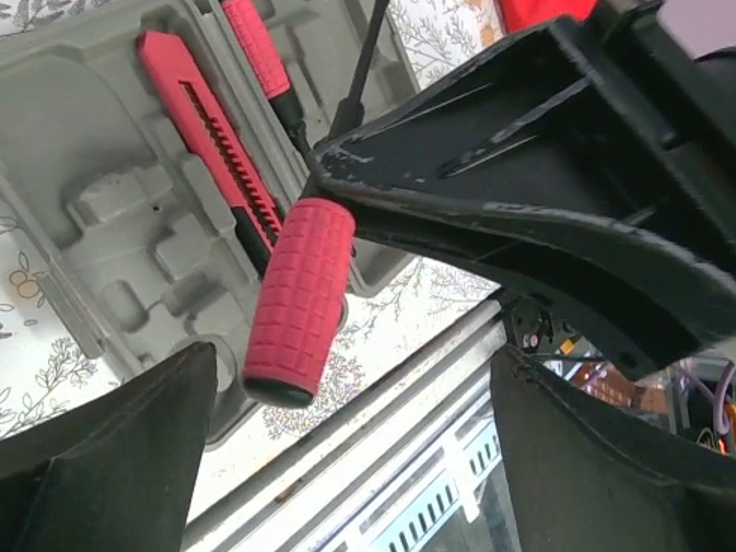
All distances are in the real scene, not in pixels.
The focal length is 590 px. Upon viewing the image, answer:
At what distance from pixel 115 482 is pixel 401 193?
4.00 inches

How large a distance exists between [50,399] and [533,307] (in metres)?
0.39

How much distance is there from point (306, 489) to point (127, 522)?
0.29 meters

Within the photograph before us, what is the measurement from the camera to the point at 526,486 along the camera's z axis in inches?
4.42

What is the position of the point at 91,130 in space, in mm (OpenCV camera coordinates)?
(-127, -67, 267)

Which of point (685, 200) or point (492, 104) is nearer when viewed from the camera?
point (685, 200)

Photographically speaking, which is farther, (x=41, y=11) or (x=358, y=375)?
(x=358, y=375)

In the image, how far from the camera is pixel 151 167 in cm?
27.7

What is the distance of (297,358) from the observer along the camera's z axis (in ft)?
0.46

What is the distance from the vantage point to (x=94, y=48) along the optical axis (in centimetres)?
25.8

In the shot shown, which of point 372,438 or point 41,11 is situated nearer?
point 41,11

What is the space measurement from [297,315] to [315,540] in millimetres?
274

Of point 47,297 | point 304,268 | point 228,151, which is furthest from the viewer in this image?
point 228,151

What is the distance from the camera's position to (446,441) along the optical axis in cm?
45.4

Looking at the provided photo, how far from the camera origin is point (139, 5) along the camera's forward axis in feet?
0.86

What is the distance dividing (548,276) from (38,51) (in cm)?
22.1

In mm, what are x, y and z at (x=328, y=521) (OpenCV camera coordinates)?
(-25, 158, 375)

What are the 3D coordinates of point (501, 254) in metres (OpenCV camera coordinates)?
(0.041, -0.006, 0.178)

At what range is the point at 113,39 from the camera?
10.39 inches

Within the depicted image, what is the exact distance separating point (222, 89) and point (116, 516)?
249 millimetres

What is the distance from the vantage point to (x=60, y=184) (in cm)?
25.9

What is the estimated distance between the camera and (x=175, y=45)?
0.28m

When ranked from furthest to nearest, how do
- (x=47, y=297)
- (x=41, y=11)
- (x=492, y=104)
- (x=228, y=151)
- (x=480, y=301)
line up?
(x=480, y=301)
(x=228, y=151)
(x=41, y=11)
(x=47, y=297)
(x=492, y=104)
